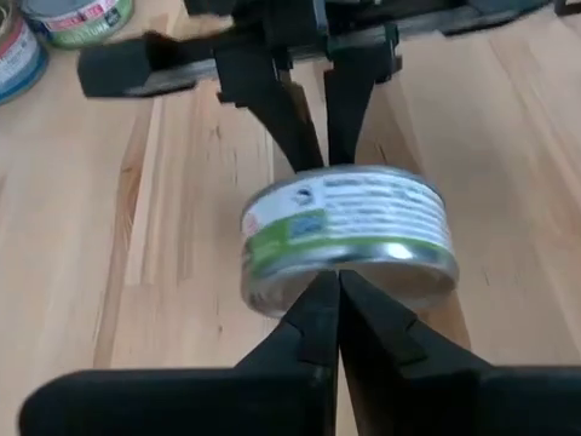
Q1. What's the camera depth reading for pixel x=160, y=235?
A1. about 233 mm

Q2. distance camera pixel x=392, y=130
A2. about 240 mm

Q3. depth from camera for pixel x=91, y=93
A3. about 160 mm

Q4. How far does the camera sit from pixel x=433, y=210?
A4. about 133 mm

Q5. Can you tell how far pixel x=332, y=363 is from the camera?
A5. about 61 mm

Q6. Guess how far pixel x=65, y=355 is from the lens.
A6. about 207 mm

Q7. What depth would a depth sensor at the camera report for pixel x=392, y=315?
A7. about 76 mm

